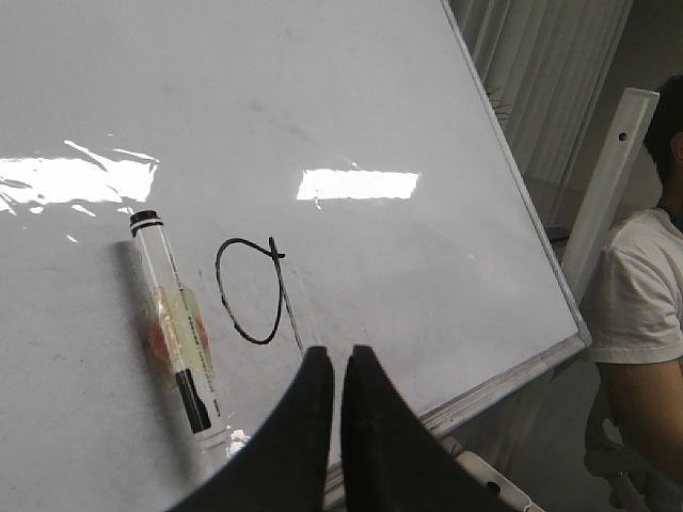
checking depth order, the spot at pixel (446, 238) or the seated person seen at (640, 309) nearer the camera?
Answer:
The spot at pixel (446, 238)
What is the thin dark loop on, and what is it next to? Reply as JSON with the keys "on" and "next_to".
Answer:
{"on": "white board", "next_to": "white tube-like object with a black end"}
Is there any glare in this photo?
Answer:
Yes, bright light reflects off the shiny white surface in patches.
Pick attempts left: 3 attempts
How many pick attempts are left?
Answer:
3 attempts
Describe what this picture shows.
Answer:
A gripper's dark fingers point toward a glossy white board holding a slim tube-like object and a thin dark loop, with part of a person in a white T-shirt off to the right.
